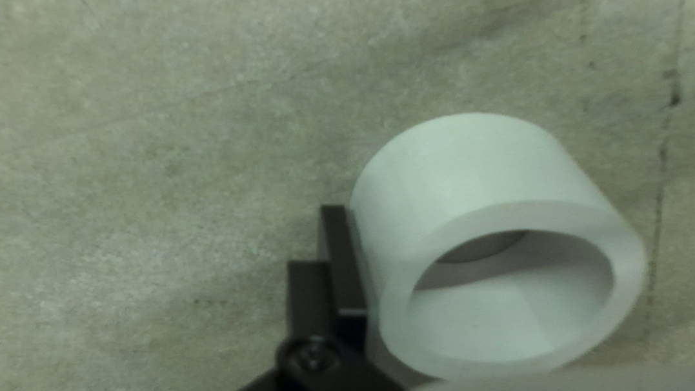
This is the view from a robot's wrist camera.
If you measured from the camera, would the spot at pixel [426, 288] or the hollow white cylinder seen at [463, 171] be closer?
hollow white cylinder seen at [463, 171]
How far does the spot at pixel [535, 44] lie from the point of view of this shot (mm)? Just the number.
182
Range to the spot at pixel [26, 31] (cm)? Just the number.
15.1
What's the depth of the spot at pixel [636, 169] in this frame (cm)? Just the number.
21.3
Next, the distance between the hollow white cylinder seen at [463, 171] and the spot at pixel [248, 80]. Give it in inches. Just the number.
2.2
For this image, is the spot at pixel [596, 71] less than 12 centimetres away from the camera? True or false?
False.
